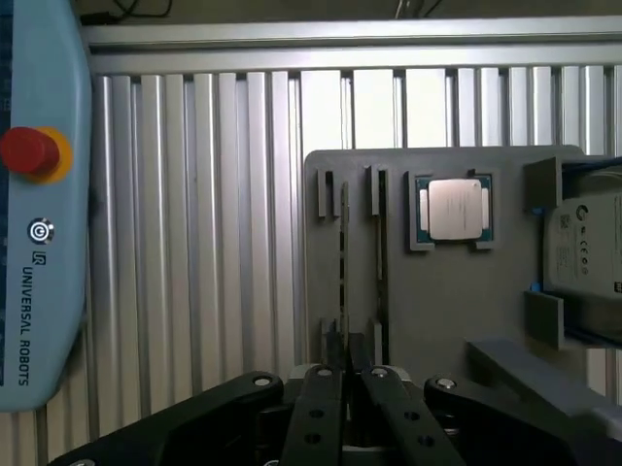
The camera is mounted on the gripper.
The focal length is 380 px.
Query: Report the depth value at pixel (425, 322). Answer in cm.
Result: 28.1 cm
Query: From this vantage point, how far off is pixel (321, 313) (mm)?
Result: 283 mm
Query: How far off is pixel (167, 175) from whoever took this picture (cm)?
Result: 29.1 cm
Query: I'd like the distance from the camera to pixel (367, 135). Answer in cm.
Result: 28.9 cm
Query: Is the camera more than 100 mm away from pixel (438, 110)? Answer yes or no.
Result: yes
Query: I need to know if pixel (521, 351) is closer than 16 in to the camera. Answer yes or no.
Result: yes
